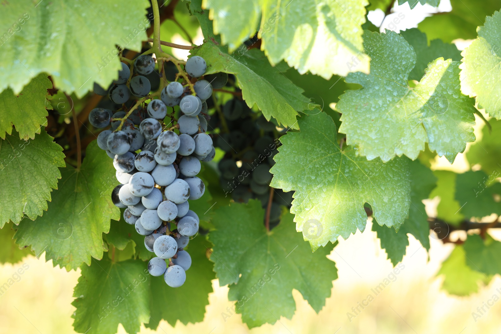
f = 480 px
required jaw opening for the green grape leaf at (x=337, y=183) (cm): 10.9
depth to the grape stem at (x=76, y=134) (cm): 40.6
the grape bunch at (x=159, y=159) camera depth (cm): 32.7
